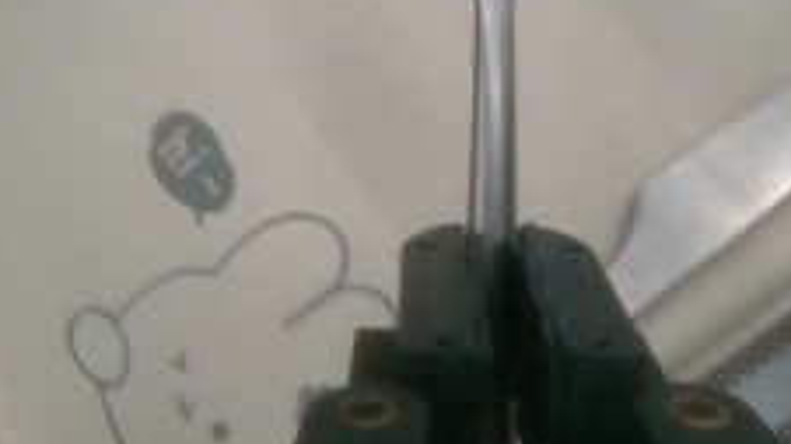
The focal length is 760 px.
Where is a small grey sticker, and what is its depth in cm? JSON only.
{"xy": [190, 159], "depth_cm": 19.6}
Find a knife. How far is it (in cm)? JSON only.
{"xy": [715, 190], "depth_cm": 17.0}
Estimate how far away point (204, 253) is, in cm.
18.8
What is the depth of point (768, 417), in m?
0.156
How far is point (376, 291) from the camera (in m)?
0.178
